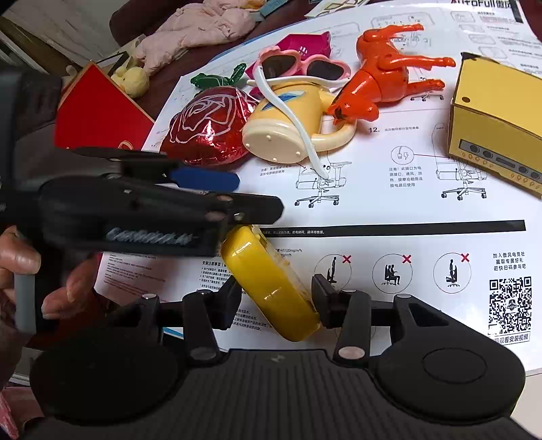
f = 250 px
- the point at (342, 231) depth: 200 mm
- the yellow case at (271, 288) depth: 118 mm
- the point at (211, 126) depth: 239 mm
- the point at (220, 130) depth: 242 mm
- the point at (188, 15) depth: 711 mm
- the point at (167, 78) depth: 656 mm
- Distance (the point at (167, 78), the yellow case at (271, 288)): 799 mm
